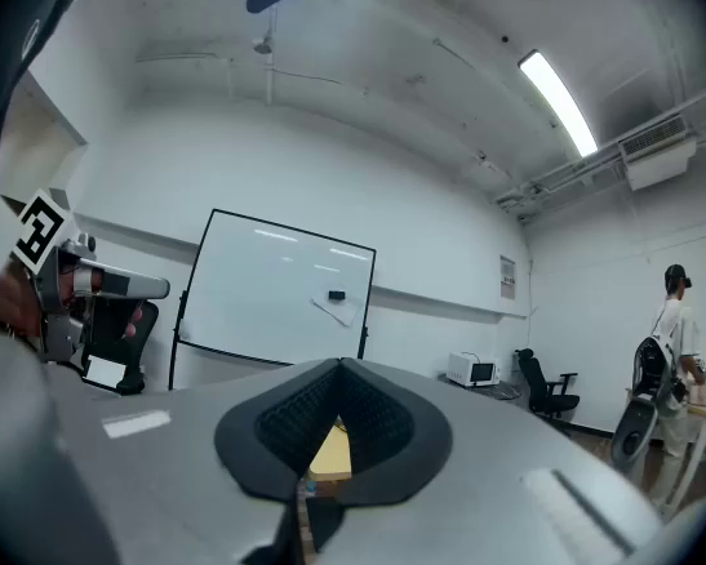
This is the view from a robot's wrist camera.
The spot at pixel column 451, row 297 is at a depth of 6.2 feet.
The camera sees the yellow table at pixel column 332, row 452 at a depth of 1.9 feet.
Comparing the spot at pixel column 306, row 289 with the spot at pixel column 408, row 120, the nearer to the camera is the spot at pixel column 306, row 289.
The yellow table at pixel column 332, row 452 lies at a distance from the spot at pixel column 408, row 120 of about 8.4 feet.
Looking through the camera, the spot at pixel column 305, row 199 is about 4.8 feet away.
